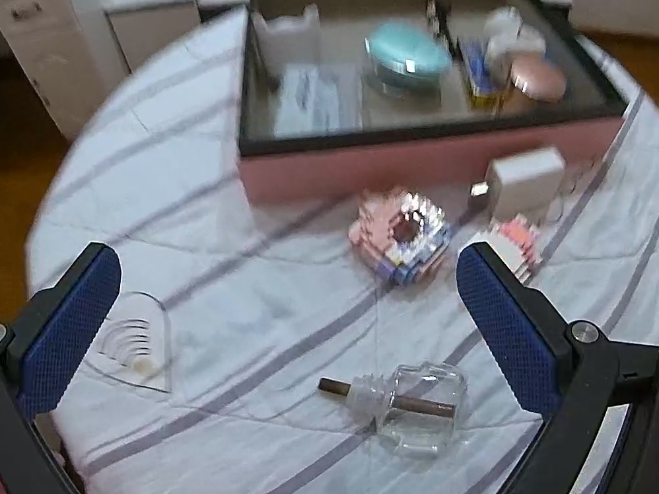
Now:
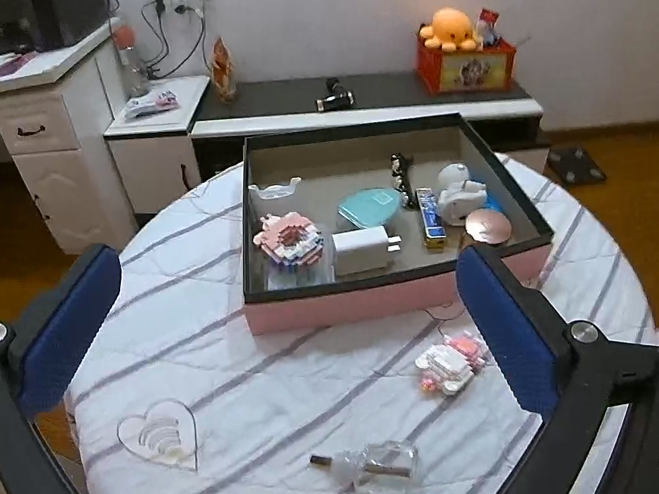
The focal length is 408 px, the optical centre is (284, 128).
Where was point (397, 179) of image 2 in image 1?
[435, 25]
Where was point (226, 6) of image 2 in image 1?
out of view
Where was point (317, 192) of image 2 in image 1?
[337, 37]
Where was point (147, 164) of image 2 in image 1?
[151, 37]
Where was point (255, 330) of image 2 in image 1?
[253, 198]
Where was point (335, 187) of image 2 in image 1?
[359, 31]
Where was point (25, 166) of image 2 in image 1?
[22, 50]
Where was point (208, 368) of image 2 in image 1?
[191, 249]
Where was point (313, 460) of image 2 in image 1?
[323, 386]
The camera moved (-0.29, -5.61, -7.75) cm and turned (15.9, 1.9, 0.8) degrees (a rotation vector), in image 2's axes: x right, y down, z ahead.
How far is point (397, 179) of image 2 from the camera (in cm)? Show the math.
Match in image 1: (435, 25)
Lens distortion: too large to triangulate
Depth by eye ~ 46.5 cm
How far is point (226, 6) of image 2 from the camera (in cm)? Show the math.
Match in image 1: out of view, so can't triangulate
Depth by eye ~ 142.7 cm
